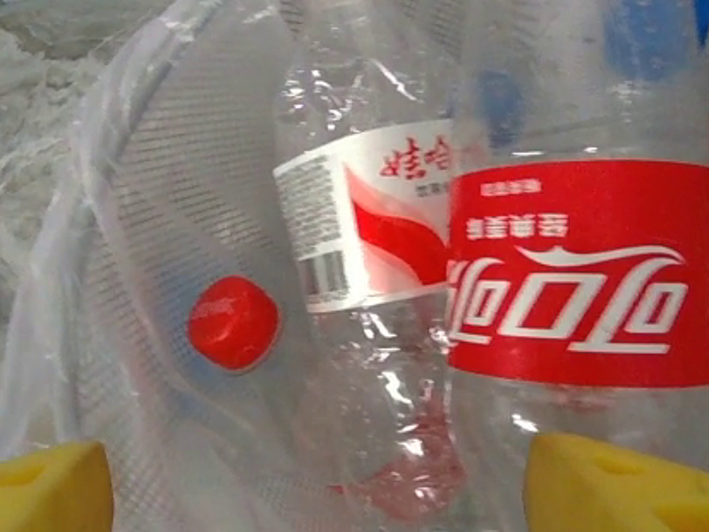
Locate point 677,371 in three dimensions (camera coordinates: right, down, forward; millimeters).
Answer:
(64, 21, 140)

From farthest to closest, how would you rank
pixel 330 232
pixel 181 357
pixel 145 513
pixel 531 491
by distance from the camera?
pixel 181 357
pixel 330 232
pixel 145 513
pixel 531 491

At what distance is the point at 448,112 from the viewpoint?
198 mm

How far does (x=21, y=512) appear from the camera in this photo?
7.0cm

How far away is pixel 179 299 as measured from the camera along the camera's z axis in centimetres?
22.2

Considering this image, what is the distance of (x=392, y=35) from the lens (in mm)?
206

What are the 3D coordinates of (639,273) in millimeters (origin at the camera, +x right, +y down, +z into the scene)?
(58, 1, 140)

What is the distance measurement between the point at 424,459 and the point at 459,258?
0.066 m

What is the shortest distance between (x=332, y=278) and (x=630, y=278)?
3.39 inches

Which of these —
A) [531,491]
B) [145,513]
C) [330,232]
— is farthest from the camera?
[330,232]

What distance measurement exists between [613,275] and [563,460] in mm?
66

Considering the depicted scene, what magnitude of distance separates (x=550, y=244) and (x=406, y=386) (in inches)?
2.80

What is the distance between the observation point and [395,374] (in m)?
0.198

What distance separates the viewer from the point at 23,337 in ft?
0.637

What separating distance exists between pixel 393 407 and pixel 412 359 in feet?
0.051

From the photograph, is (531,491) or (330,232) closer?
(531,491)

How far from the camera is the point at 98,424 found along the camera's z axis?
18.6 cm

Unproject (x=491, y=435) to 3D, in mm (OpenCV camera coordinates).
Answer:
(30, 38, 155)

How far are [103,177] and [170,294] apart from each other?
44 millimetres

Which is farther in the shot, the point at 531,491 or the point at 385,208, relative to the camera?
the point at 385,208

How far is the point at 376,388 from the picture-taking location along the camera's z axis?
20.1 cm

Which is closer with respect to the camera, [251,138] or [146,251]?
[146,251]

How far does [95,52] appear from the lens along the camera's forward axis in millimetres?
703
